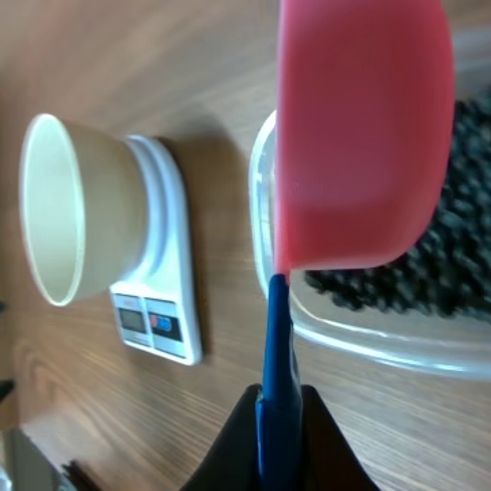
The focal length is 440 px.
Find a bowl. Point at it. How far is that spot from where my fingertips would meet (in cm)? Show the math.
Where the fingertips would meet: at (282, 407), depth ~ 9.5 cm
Bowl: at (83, 190), depth ~ 32.8 cm
Ahead = object depth - fingertip depth = 32.8 - 9.5 = 23.3 cm
Right of the fingertips ~ -14.8 cm
Down from the fingertips ~ -7.5 cm
Total distance = sqrt(ahead**2 + right**2 + down**2) = sqrt(23.3**2 + (-14.8)**2 + (-7.5)**2) = 28.6 cm
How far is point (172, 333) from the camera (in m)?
0.42
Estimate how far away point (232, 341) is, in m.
0.38
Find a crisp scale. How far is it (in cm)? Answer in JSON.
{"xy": [153, 293], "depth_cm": 43.0}
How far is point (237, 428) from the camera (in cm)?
7.2
